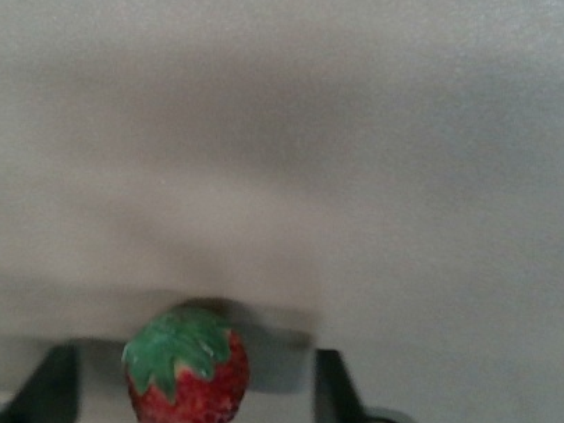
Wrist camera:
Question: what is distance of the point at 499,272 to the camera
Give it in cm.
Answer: 15.8 cm from the camera.

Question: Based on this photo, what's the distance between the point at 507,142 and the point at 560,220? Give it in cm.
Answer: Straight line: 2.9 cm.

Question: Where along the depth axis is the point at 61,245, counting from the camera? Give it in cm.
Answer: Looks like 14.0 cm.

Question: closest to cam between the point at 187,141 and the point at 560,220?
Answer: The point at 187,141, it seems.

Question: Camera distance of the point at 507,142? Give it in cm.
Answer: That's 14.4 cm.

